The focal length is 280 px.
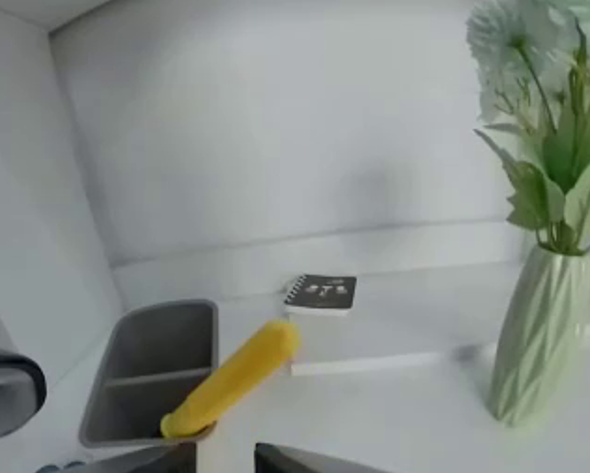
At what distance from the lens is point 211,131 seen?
40.0 centimetres

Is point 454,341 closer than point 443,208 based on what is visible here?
Yes

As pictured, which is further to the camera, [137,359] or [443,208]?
[443,208]

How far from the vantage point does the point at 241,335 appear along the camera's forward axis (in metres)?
0.320

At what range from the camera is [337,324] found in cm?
30.0

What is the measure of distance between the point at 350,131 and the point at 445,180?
16.1cm

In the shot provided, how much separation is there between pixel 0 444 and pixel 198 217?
1.293 feet

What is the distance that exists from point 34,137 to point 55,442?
380mm

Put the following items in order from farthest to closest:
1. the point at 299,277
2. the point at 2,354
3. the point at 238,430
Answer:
the point at 299,277 → the point at 238,430 → the point at 2,354

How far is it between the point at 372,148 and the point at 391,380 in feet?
1.032

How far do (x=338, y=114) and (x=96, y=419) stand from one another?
1.454 ft

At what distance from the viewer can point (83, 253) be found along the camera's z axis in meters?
0.348

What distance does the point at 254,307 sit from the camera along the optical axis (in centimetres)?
39.3

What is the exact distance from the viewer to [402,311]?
31.8cm

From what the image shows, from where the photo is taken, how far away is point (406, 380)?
8.94 inches

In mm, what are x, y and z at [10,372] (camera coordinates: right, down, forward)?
(-102, 44, 61)

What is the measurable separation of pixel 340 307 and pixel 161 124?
1.177 ft

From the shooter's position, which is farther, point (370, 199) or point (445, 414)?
point (370, 199)

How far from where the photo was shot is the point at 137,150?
395 mm

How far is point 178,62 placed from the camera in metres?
0.375

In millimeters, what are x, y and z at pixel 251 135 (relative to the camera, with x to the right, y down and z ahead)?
(-58, -145, 406)

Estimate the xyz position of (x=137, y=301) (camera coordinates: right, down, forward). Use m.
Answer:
(-0.269, 0.105, 0.424)

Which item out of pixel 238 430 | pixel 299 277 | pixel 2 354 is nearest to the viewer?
pixel 2 354
